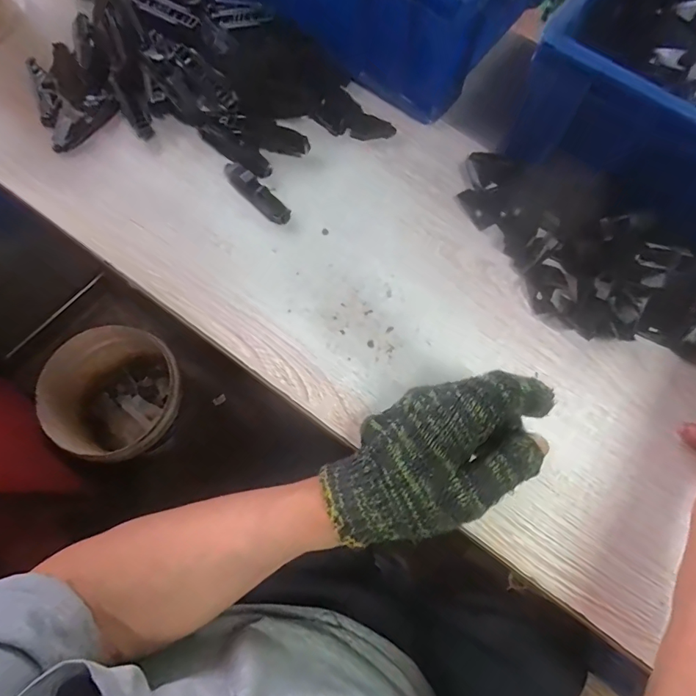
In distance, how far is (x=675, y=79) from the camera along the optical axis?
0.34 metres

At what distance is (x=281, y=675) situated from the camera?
30.4 cm

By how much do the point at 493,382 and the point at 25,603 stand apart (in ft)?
1.02

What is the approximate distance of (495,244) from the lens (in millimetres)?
405

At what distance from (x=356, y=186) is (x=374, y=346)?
0.524ft

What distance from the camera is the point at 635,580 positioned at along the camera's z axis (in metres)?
0.32

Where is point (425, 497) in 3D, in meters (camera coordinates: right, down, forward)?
(0.047, 0.090, 0.270)

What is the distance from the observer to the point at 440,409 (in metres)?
0.27

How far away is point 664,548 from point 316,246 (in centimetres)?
35.7

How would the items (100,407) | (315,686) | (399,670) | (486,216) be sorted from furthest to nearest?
(100,407) → (486,216) → (399,670) → (315,686)

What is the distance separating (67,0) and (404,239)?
20.90 inches

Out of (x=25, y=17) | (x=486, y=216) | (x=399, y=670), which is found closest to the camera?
(x=399, y=670)

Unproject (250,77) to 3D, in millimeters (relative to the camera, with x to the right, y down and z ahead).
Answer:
(-92, -256, 425)

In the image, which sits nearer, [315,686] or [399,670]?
[315,686]

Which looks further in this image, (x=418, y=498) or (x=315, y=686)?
(x=315, y=686)

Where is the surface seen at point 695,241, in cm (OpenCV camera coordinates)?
(28.0, -8.6, 36.2)

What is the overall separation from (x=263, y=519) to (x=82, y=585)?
0.13 m

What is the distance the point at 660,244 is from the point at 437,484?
0.932 ft

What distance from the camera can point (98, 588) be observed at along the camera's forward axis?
29.7 centimetres

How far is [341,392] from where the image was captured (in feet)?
1.19

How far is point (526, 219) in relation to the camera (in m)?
0.40

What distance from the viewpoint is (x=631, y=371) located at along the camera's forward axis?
0.37 m

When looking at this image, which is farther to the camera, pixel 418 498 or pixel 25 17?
pixel 25 17
